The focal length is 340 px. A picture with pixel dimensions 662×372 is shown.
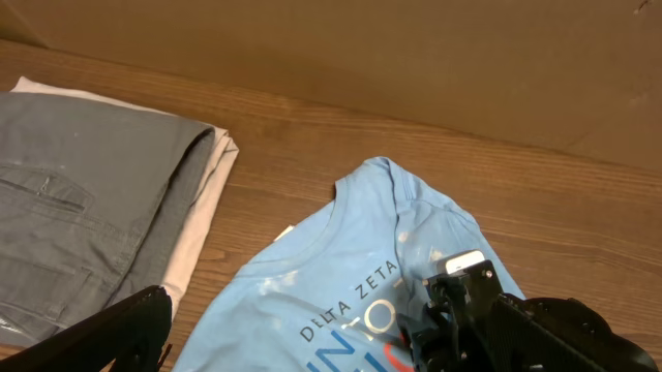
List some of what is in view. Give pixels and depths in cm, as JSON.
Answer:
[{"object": "collar", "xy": [337, 212], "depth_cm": 44.1}, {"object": "white cloth", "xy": [203, 216], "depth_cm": 40.7}]

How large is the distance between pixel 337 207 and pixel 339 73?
0.18 meters

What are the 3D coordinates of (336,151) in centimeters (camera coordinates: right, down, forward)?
(0.6, -5.2, 48.7)

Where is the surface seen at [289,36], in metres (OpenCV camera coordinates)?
(-0.053, -0.185, 0.412)

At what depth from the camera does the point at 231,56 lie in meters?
0.46

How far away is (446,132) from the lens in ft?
1.73

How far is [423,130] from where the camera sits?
1.715 ft

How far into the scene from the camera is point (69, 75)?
49.3cm

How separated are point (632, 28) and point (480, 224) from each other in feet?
0.87

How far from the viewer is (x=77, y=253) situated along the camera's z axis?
0.32m

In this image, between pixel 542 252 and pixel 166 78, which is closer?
pixel 542 252

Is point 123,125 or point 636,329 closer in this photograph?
point 123,125

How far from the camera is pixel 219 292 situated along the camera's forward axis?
38.2 cm

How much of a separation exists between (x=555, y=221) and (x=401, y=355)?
297 millimetres

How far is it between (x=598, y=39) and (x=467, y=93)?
0.474ft

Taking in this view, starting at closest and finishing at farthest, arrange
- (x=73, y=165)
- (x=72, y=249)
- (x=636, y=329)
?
(x=72, y=249) → (x=73, y=165) → (x=636, y=329)

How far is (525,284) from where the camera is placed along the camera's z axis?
0.43m

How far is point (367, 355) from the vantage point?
1.211 feet
